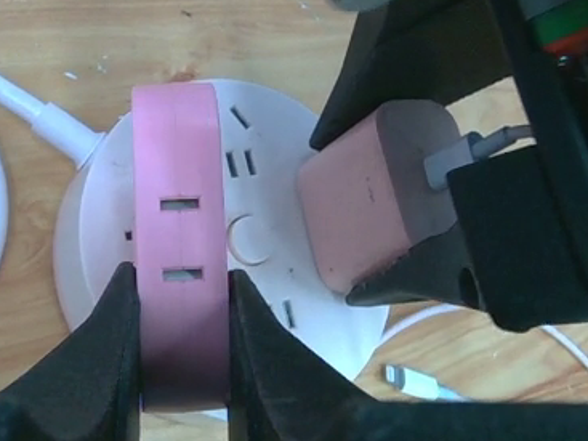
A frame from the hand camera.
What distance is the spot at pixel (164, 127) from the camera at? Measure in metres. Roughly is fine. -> 0.12
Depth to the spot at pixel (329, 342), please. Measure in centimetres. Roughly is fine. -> 20
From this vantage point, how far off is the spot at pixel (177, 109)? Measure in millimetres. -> 124
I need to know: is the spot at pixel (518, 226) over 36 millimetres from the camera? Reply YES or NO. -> YES
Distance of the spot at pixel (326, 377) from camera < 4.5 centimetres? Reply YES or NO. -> NO
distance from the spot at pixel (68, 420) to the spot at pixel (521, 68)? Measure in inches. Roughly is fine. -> 3
